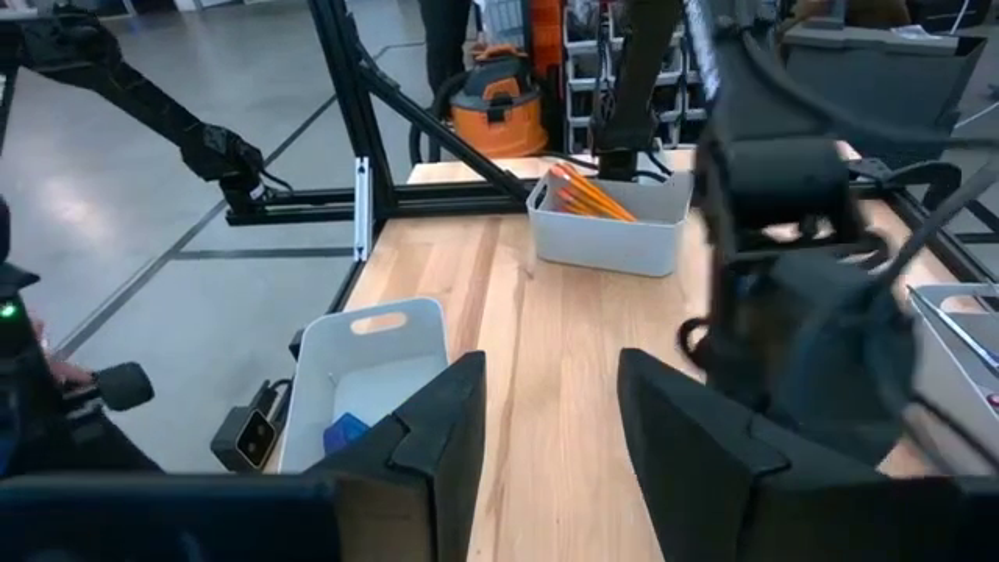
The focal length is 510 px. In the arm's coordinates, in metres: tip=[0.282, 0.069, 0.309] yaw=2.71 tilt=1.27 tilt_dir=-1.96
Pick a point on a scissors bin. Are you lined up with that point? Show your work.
Scissors bin: pixel (956, 381)
Going straight down, the gripper lands: below the image
Gap right in the image: about 0.303 m
Gap up in the image: about 0.180 m
Image right, in the arm's axes = (cos(yaw), sin(yaw)) = (cos(2.71), sin(2.71)) = (-0.908, 0.418)
Image up, in the arm's axes = (-sin(yaw), cos(yaw)) = (-0.418, -0.908)
Move = gap right * image right + gap up * image up = 0.303 * (-0.908, 0.418) + 0.180 * (-0.418, -0.908) = (-0.350, -0.037) m
Target = tip + move = (0.282, 0.069) + (-0.350, -0.037) = (-0.068, 0.032) m
Distance to move = sqrt((-0.350)^2 + (-0.037)^2) = 0.352 m
Lined up (within 0.02 m)? 0.352 >= 0.02, so no
